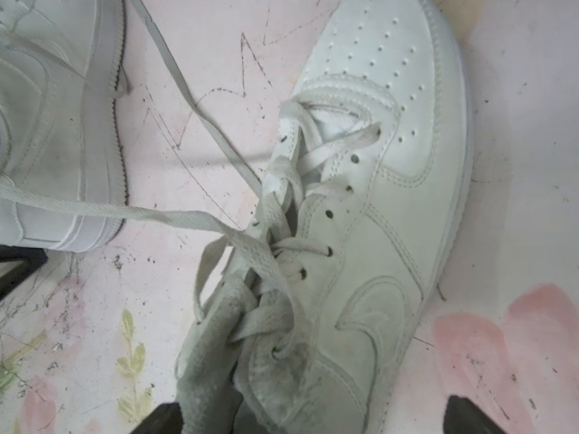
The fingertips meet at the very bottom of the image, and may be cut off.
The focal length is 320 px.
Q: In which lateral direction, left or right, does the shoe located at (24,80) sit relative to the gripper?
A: left
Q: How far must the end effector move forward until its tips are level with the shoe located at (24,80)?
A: 18.7 cm
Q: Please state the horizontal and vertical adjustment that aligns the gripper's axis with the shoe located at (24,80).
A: left by 20.8 cm / up by 7.8 cm
